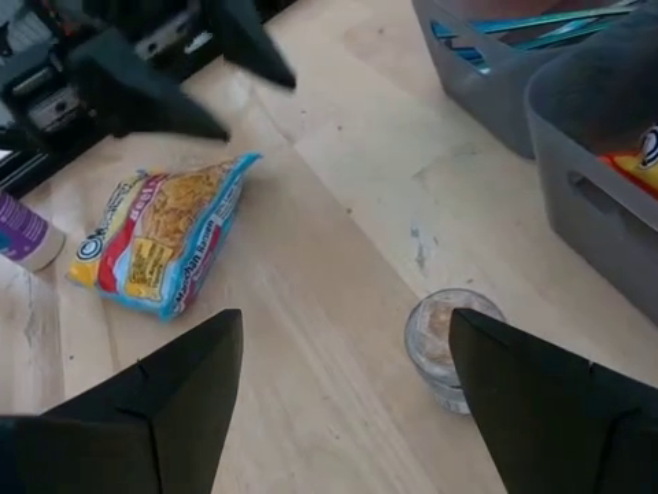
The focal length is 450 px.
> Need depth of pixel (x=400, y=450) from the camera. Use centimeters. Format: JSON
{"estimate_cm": 20.6}
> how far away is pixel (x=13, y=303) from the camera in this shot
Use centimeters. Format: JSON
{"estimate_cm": 37.8}
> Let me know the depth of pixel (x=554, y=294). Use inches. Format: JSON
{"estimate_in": 8.7}
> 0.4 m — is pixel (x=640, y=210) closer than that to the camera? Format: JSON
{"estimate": true}
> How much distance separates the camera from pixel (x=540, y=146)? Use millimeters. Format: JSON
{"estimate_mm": 189}
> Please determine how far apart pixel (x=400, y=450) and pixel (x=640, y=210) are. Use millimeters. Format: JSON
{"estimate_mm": 138}
